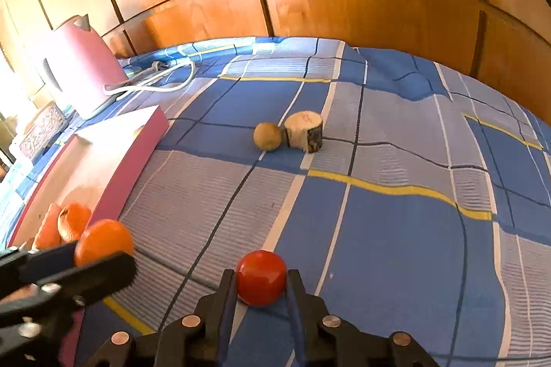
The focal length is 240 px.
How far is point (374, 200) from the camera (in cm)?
15.4
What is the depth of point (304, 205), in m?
0.164
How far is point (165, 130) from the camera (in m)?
0.251
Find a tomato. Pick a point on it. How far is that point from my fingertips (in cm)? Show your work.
Where the fingertips would meet: at (262, 278), depth: about 12.9 cm
Tomato: at (262, 271), depth: about 11.6 cm
Forward = object depth - fingertip depth = 11.6 - 12.9 = -1.3 cm
Right of the fingertips: about 0.0 cm
Down from the fingertips: about -0.7 cm
Distance = sqrt(forward^2 + right^2 + down^2) = sqrt((-1.3)^2 + 0.0^2 + (-0.7)^2) = 1.5 cm
